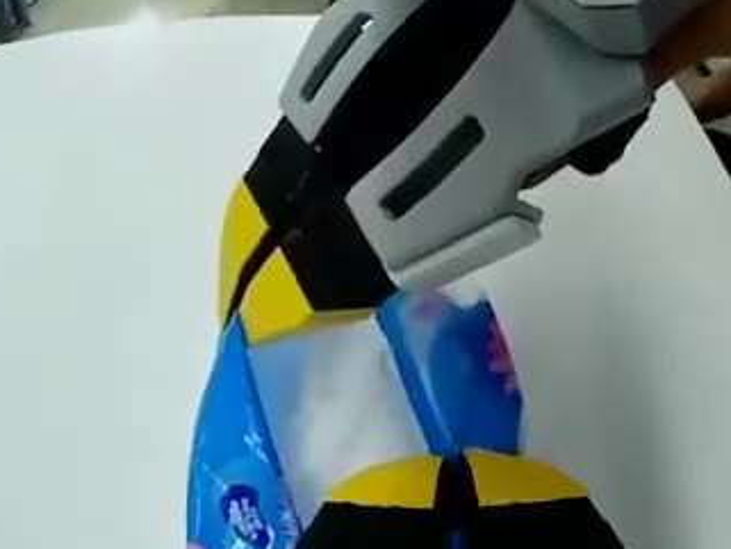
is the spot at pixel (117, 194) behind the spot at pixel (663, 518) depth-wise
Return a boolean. True
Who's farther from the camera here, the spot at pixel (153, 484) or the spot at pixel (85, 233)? The spot at pixel (85, 233).
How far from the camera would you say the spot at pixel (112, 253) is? 23.9 cm.
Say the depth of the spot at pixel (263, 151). 12.5 cm.
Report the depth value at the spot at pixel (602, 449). 17.3 cm.
